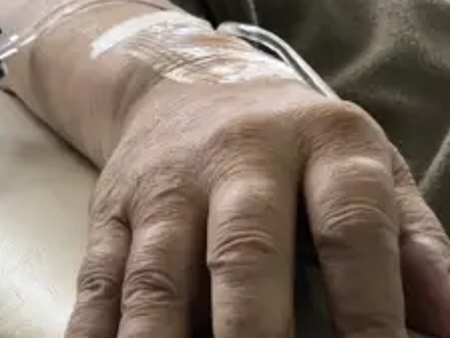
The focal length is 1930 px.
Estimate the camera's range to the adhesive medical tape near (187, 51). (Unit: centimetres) 57.8 cm from the camera.
